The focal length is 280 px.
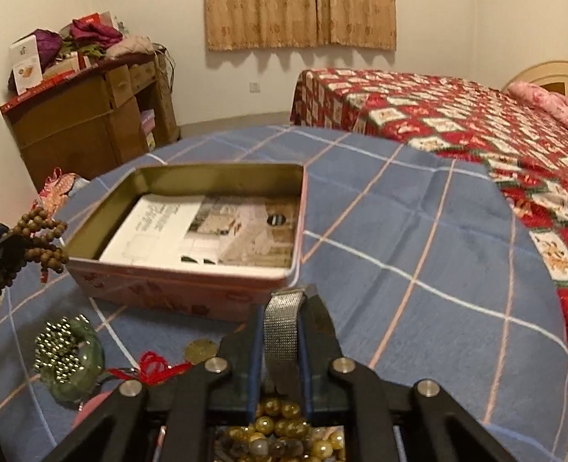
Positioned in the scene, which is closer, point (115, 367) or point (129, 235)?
point (115, 367)

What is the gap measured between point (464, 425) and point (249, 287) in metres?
0.13

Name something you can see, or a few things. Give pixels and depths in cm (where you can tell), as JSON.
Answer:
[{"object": "silver mesh band", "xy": [281, 332]}, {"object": "tabletop", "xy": [421, 250], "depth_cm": 23.0}]

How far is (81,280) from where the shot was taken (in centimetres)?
18.5

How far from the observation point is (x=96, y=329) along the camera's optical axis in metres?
0.17

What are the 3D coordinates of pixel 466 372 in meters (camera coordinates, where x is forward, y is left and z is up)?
(0.136, -0.121, -0.091)

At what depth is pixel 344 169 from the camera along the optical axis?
344 millimetres

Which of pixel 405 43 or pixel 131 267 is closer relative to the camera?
pixel 131 267

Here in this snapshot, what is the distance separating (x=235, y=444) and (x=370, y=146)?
0.40m

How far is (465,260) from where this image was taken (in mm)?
213

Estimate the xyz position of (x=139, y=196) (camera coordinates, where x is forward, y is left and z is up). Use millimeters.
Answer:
(299, 172, 42)

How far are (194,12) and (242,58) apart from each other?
1.814 ft

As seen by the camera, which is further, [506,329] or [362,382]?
[506,329]

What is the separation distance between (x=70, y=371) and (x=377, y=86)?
1.02 meters

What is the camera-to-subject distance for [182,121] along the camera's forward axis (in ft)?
6.87

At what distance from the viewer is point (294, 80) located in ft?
6.65

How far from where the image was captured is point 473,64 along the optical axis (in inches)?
75.93

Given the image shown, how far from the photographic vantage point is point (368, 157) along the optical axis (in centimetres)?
36.4
